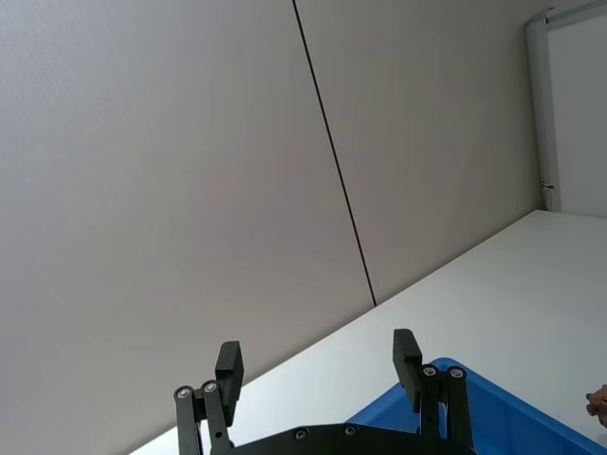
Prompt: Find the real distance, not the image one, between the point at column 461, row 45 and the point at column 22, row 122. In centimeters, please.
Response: 61.2 centimeters

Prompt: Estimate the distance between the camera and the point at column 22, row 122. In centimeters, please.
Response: 36.9 centimeters

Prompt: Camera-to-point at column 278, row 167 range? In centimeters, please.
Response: 49.9 centimeters

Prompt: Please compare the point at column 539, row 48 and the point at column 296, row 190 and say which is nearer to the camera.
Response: the point at column 296, row 190

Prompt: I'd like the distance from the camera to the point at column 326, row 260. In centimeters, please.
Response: 55.3 centimeters

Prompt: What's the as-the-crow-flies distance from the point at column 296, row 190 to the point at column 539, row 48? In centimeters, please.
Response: 49.6 centimeters

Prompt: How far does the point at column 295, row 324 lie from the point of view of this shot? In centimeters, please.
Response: 54.4 centimeters

